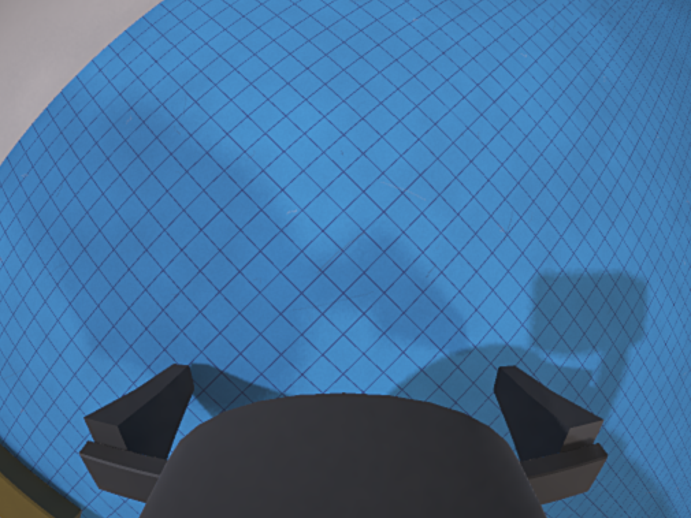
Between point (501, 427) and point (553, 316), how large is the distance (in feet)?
0.165

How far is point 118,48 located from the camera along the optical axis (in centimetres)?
11.8

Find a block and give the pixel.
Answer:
[14, 473]

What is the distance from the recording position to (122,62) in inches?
4.65

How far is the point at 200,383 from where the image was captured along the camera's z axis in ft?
0.382

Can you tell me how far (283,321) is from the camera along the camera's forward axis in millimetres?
121

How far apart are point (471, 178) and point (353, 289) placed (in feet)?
0.203

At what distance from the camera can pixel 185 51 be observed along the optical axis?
121 mm

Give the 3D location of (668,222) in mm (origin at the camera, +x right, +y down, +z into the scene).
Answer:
(180, -19, 144)

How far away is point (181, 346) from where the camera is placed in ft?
0.382

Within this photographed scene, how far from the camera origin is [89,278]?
0.372 feet

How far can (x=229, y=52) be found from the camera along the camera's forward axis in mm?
123

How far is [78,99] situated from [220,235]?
9.4 centimetres

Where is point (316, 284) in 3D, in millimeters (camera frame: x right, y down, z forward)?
(-10, 9, 123)

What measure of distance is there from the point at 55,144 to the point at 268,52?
9.9cm
